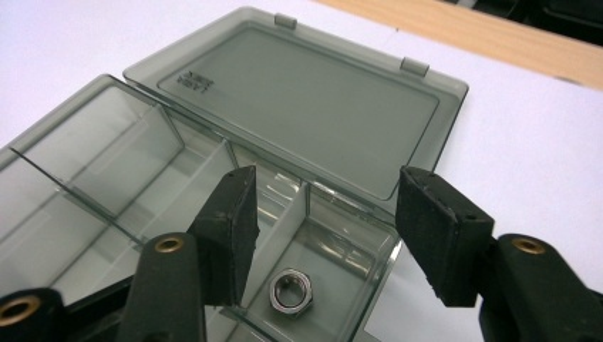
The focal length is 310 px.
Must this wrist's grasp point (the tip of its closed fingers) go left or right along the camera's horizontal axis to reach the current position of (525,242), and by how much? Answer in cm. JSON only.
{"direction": "right", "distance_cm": 4.0}

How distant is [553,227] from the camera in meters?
0.176

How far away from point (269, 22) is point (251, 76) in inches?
2.72

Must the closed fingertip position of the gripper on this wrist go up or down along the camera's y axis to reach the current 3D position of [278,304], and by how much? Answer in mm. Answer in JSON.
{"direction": "down", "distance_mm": 58}

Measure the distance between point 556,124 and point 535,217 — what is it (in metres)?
0.080

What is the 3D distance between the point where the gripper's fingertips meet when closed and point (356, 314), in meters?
0.079

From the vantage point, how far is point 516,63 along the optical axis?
0.892ft

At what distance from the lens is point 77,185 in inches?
5.91

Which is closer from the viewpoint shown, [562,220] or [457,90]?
[562,220]

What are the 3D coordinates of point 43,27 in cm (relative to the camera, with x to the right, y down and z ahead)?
(-23.9, -13.2, 28.5)

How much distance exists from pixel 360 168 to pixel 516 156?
105 millimetres

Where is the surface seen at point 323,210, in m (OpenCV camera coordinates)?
(0.013, 0.023, 0.182)

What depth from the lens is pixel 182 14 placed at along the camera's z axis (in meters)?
0.292

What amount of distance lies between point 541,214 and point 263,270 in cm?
16.3

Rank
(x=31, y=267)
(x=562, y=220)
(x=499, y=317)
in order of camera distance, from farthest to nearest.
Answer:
(x=562, y=220), (x=31, y=267), (x=499, y=317)

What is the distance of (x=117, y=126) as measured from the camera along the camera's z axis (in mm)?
205

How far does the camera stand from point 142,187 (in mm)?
192

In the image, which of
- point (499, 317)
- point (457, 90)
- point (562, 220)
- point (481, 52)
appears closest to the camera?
point (499, 317)

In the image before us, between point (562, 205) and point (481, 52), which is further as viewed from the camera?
point (481, 52)

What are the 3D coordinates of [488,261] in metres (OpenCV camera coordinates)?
(0.041, 0.020, 0.067)

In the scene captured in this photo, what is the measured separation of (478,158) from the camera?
0.200 metres

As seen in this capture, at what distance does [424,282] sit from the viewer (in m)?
0.162

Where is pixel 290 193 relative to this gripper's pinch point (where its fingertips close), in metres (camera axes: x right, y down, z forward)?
(-0.015, 0.007, 0.076)

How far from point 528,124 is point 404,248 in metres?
0.133

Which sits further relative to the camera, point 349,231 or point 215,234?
point 349,231

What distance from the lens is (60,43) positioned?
0.273 meters
